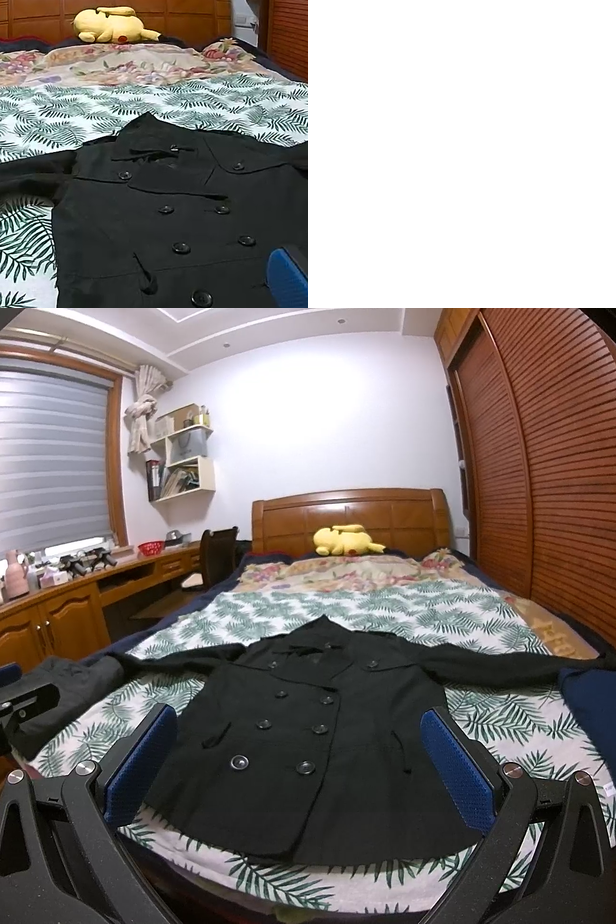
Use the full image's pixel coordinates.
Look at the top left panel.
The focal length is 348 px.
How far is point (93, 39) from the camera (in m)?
1.789
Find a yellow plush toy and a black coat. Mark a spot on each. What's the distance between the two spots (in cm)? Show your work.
Yellow plush toy: at (113, 25), depth ≈ 180.5 cm
Black coat: at (200, 241), depth ≈ 45.1 cm
Offset across the image ≈ 80.5 cm
Depth offset = 180.5 - 45.1 = 135.4 cm
Straight-line distance = sqrt(offset across the image^2 + depth offset^2) = sqrt(80.5^2 + 135.4^2) = 157.5 cm
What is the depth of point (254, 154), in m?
0.685
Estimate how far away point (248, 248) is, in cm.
42.6
